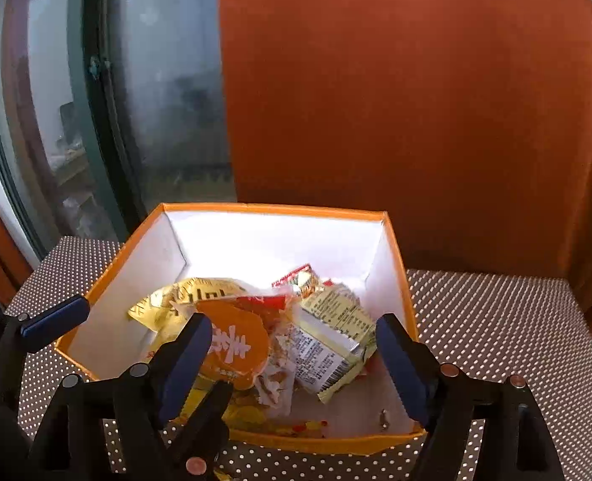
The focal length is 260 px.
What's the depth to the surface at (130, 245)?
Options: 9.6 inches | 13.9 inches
9.6 inches
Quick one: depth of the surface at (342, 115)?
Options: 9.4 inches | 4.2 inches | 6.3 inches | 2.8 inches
9.4 inches
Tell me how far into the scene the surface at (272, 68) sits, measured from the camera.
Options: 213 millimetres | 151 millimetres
213 millimetres
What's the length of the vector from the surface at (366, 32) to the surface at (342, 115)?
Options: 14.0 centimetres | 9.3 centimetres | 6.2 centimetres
9.3 centimetres
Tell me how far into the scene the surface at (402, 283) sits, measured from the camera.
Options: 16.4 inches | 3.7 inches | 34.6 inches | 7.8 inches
7.8 inches
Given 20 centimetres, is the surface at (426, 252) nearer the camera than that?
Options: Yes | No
No
